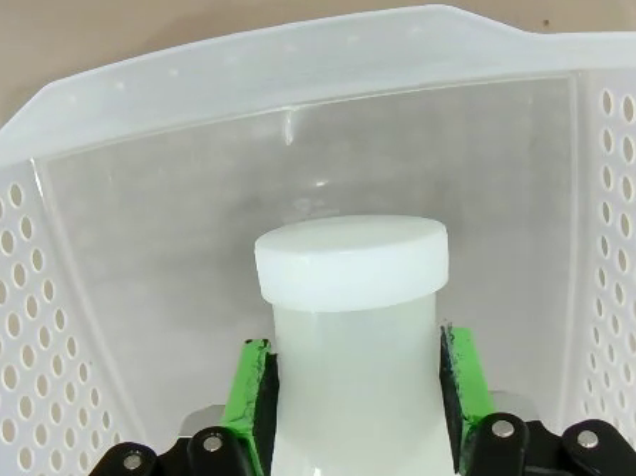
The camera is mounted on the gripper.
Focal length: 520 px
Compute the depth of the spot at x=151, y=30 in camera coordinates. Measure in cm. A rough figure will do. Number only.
15
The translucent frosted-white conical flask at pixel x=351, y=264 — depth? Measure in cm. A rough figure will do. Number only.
12
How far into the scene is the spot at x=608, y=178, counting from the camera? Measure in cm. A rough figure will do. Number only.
15
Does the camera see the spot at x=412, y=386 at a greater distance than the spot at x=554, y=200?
no
